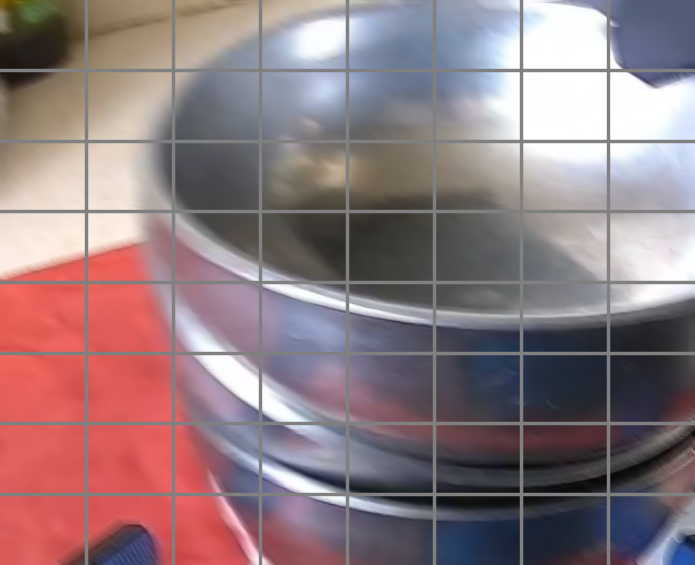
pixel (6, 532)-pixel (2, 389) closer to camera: Pixel (6, 532).
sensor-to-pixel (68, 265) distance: 33 cm.
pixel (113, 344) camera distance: 29 cm.
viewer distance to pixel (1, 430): 26 cm.
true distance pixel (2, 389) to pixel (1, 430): 2 cm.
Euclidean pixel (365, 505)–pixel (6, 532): 15 cm.
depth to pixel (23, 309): 32 cm.
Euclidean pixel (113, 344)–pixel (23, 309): 6 cm.
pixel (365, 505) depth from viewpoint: 14 cm.
